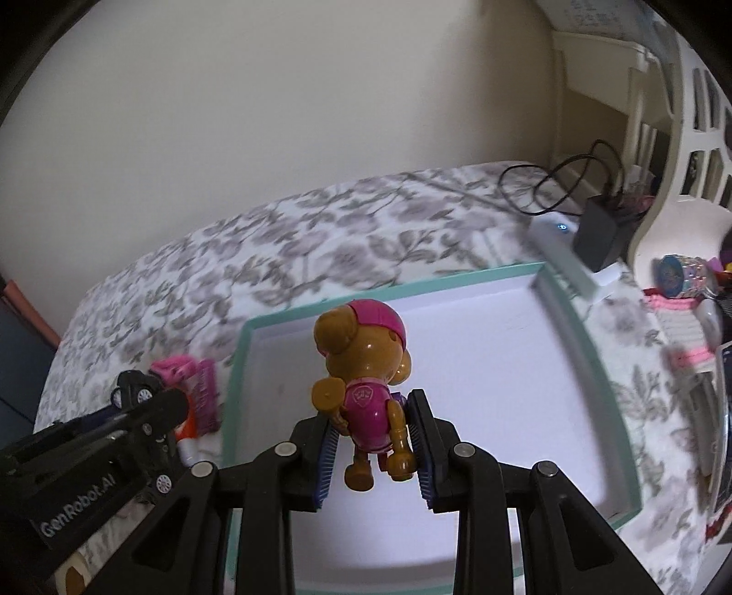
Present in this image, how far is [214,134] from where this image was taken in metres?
0.370

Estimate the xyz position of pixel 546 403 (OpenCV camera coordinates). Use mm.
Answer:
(135, 62, 180)

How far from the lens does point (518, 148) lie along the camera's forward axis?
1.362 ft

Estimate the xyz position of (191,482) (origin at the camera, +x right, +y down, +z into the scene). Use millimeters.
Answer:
(-50, 45, 58)

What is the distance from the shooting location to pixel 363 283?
28.9cm

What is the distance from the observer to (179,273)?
1.340 ft

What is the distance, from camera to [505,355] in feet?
0.696

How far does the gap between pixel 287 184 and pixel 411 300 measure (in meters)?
0.374

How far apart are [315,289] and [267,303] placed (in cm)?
5.8

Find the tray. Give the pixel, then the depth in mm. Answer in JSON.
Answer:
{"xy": [590, 339], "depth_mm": 171}

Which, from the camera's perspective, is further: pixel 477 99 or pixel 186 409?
pixel 477 99

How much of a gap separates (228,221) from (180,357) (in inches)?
12.08

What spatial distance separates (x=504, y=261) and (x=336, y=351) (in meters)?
0.240

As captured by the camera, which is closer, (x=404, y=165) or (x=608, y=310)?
(x=608, y=310)

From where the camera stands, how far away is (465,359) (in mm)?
218

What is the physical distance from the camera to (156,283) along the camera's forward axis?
1.361ft

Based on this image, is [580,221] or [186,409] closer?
[186,409]

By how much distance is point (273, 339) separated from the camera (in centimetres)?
26.9
